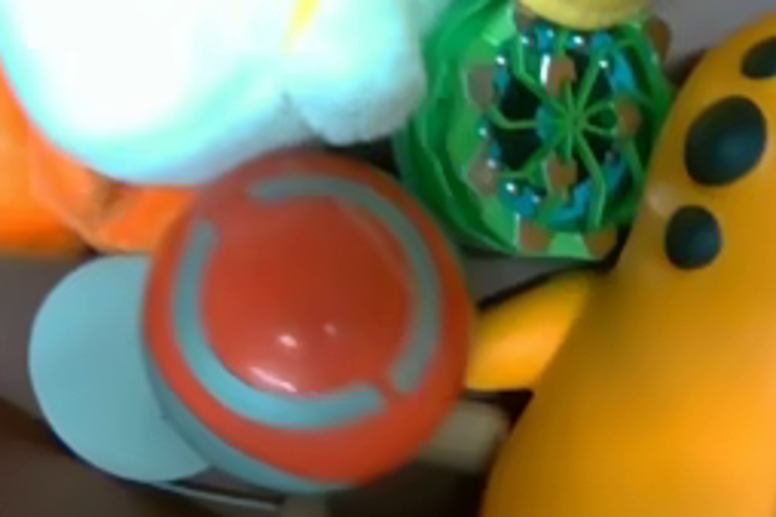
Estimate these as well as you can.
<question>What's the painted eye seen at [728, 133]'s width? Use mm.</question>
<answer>12 millimeters</answer>
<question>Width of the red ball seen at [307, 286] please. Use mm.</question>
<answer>51 millimeters</answer>
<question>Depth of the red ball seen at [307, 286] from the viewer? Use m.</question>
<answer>0.152 meters</answer>
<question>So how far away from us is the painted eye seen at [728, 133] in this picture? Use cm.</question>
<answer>14.7 centimeters</answer>
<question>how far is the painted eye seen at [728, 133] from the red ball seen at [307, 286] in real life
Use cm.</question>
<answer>6.7 centimeters</answer>
